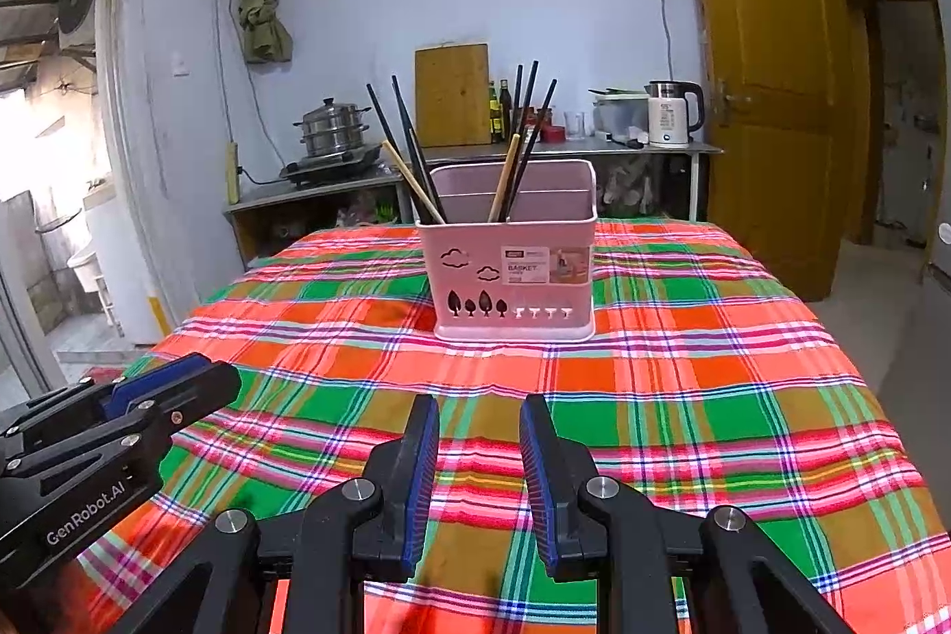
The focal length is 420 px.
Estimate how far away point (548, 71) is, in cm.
159.3
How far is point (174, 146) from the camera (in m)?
1.105
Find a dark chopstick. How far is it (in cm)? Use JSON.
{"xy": [507, 208], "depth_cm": 35.1}
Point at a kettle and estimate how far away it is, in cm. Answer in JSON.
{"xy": [667, 106], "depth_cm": 121.4}
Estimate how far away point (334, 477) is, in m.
0.249
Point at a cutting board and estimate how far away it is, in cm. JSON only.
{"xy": [450, 75], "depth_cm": 159.0}
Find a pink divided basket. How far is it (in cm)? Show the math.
Position in the image: (518, 279)
Opposite edges: (422, 250), (592, 250)
Size in the image = 592 - 422 = 170 px
Actual size: about 13.9 cm
Depth = focal length * actual size / size in the image = 420 * 13.9 / 170 = 34.3 cm
